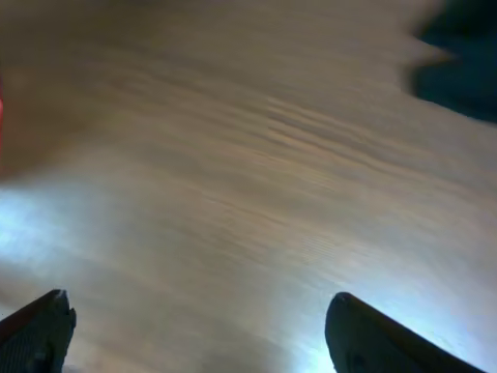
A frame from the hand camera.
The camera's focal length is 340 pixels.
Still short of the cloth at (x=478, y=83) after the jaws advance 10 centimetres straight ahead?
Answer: Yes
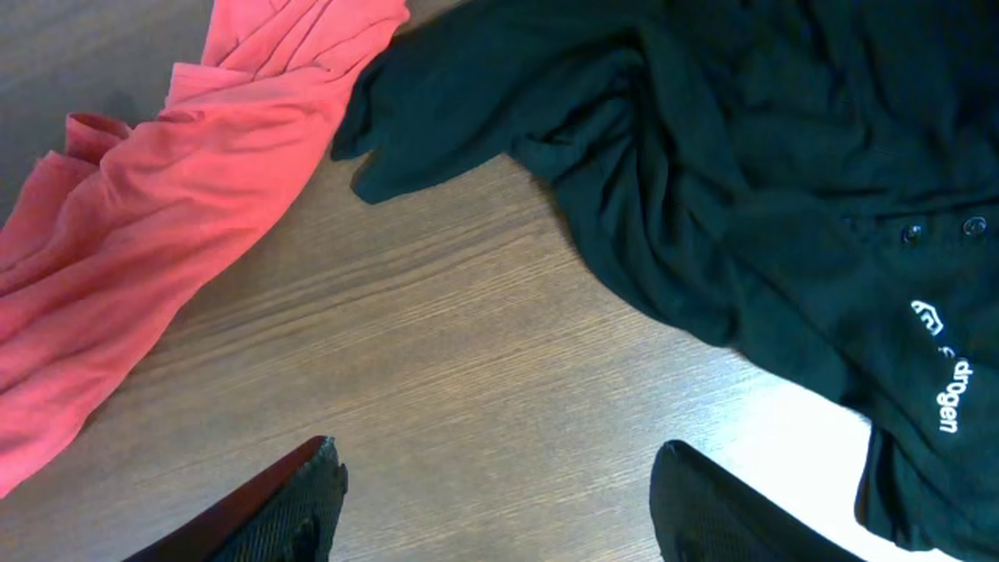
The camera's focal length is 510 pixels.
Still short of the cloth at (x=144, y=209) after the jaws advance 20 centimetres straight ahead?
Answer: Yes
